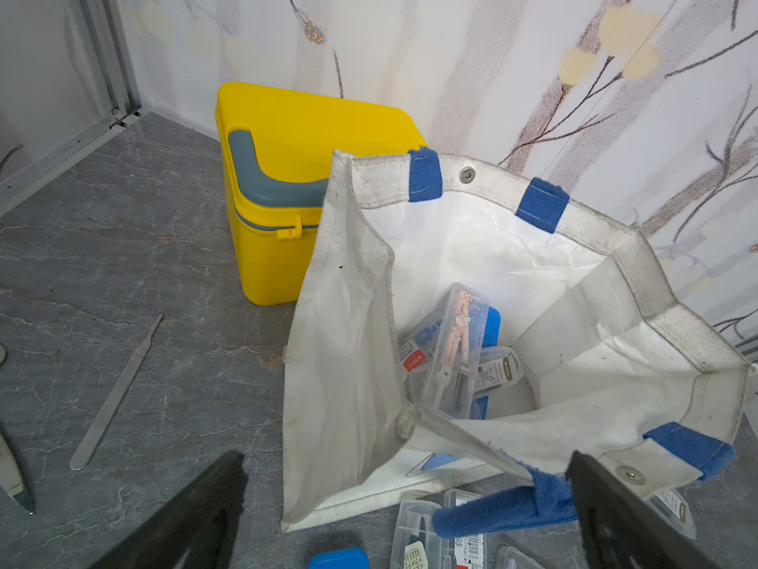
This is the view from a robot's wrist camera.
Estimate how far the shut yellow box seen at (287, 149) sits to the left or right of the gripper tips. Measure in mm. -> Left 100mm.
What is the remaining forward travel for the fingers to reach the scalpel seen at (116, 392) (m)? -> 0.134m.
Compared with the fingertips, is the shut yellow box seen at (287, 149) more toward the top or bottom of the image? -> Top.
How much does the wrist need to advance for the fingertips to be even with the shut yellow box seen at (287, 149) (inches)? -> 9.0in.
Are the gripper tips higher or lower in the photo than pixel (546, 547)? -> Higher.
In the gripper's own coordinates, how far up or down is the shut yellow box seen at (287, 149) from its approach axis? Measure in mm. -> Up 61mm.
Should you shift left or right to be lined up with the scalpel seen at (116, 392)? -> Left.
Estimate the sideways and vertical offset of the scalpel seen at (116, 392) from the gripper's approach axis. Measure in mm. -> Left 236mm and down 102mm.
